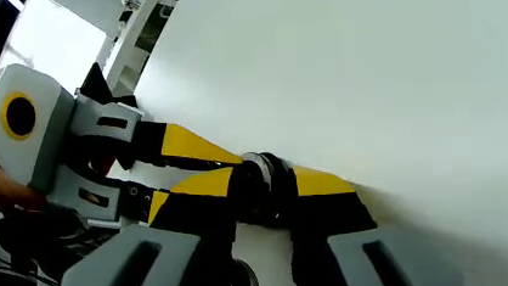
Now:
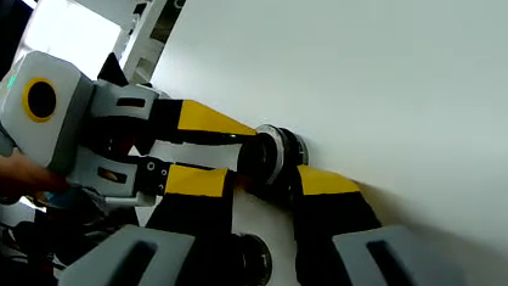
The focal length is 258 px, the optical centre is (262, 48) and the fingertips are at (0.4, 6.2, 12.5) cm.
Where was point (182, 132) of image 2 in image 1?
[166, 157]
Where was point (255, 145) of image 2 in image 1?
[244, 170]
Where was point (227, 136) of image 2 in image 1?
[213, 164]
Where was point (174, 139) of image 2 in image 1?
[157, 162]
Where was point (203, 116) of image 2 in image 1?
[187, 141]
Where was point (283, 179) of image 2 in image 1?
[266, 208]
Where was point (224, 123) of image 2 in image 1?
[208, 150]
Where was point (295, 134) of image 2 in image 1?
[281, 160]
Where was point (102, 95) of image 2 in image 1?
[83, 112]
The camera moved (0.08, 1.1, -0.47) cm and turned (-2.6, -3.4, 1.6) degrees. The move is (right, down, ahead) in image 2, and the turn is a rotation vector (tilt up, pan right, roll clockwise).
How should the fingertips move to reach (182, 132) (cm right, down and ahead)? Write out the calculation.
In image 1: (166, 157)
Lens distortion: too large to triangulate
Depth ~ 13.8 cm
Right of the camera ~ -4.6 cm
Down from the camera ~ 4.8 cm
Offset = (right, down, depth) - fingertips = (-4.6, 4.8, 13.8) - (0.4, 6.2, 12.5) = (-5.0, -1.4, 1.3) cm
Is that point where the fingertips would close? maybe
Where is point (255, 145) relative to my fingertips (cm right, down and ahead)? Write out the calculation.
In image 1: (244, 170)
Lens distortion: too large to triangulate
Depth ~ 13.4 cm
Right of the camera ~ -0.4 cm
Down from the camera ~ 5.3 cm
Offset = (right, down, depth) - fingertips = (-0.4, 5.3, 13.4) - (0.4, 6.2, 12.5) = (-0.8, -0.9, 0.9) cm
Is that point where the fingertips would close? maybe
